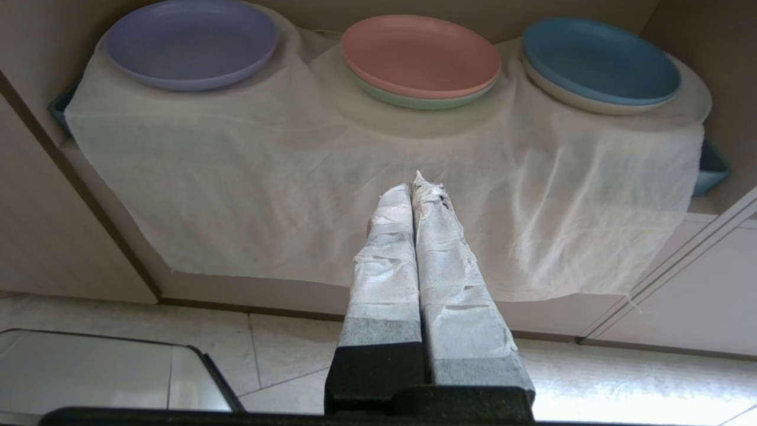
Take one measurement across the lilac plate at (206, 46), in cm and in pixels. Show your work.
Physical span ~ 19.9 cm
Edge pixels: (102, 46), (277, 46)
Span in pixels = 277 - 102 = 175 px
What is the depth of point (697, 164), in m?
0.446
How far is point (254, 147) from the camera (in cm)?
41.3
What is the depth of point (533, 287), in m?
0.519
